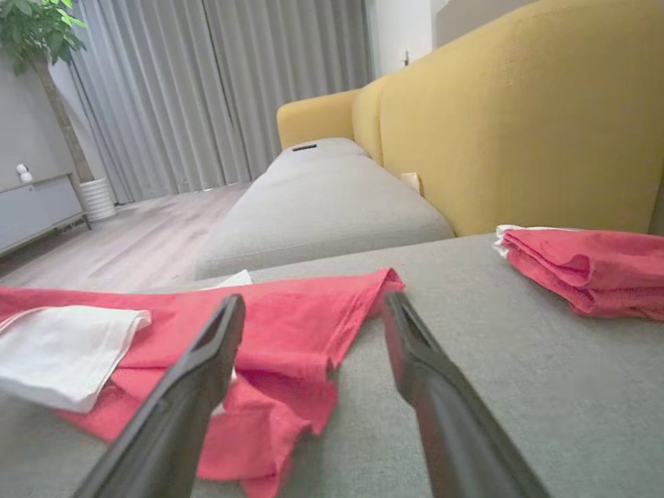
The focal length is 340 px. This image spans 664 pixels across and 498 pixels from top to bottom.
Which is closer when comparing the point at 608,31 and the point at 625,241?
the point at 625,241

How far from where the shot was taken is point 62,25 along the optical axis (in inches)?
107.25

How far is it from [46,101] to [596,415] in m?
4.181

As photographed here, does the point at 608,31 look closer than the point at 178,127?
Yes

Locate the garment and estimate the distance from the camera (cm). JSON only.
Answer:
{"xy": [280, 304], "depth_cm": 31.8}

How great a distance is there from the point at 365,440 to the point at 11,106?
375.8 centimetres

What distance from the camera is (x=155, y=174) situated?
12.491ft

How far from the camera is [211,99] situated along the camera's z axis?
11.740 ft

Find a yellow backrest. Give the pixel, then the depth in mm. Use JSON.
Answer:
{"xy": [522, 117], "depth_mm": 555}

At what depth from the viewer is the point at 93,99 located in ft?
11.422

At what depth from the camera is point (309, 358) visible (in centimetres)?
24.4

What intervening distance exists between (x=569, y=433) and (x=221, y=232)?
2.370ft

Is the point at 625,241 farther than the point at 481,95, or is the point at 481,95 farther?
the point at 481,95

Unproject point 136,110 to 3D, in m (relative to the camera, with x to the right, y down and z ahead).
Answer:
(-2.075, -1.470, 3.558)

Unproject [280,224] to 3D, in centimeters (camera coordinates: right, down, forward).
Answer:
(-11.4, -5.2, 74.3)

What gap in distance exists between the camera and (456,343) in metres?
0.272

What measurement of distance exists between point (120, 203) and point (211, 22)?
218.5cm

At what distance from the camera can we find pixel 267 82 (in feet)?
11.709

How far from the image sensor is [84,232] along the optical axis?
2.773 m
